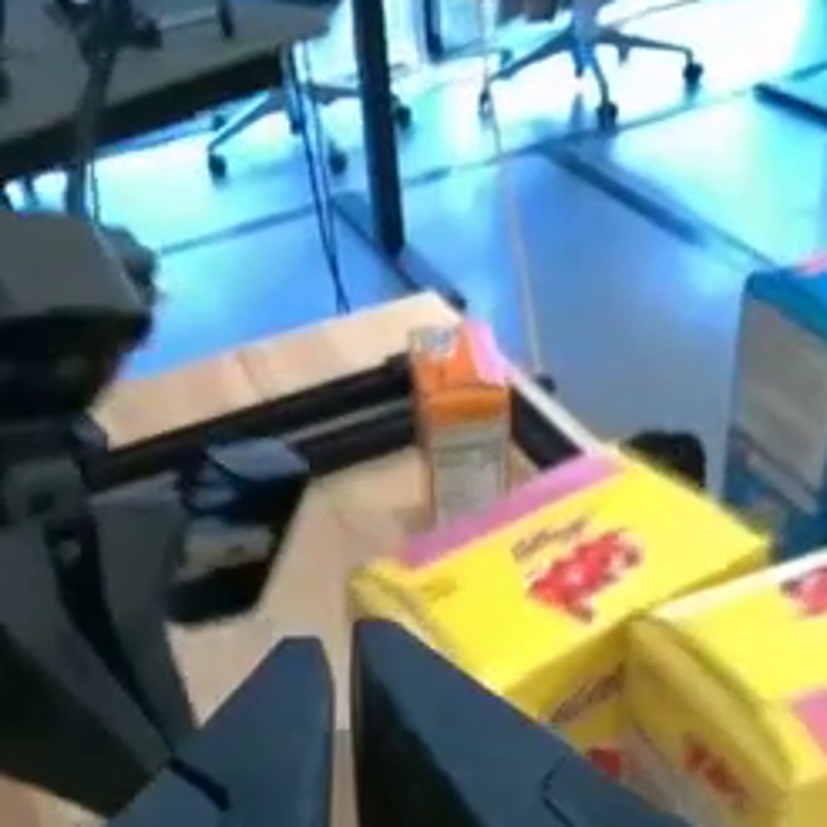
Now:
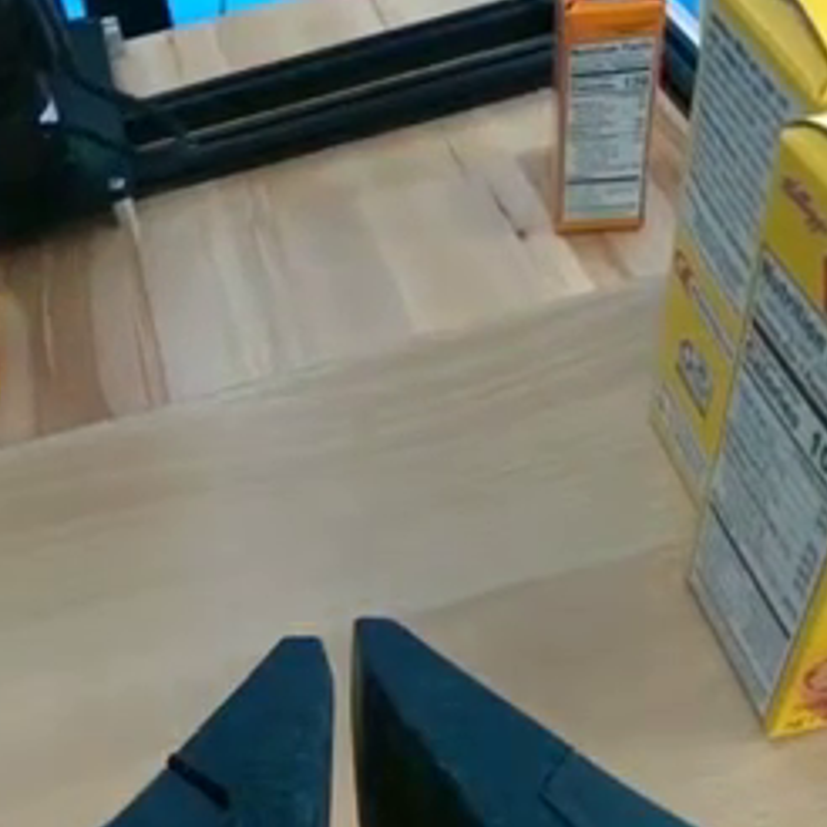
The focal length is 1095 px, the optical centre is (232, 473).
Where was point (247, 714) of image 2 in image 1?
on the gripper
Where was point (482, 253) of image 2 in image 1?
hidden
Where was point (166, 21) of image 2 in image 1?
hidden
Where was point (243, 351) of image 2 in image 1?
hidden
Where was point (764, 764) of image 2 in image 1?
out of view
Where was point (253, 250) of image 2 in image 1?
hidden
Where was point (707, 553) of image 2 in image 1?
out of view
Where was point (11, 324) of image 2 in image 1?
out of view
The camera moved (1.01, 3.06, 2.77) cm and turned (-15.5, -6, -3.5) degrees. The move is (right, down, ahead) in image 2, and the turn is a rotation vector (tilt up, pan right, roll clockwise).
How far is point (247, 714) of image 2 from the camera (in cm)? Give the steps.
In image 1: it moves with the camera, so can't triangulate
Depth ≈ 8.2 cm
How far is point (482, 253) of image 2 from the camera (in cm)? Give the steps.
In image 1: hidden, so can't triangulate
Depth ≈ 55.4 cm
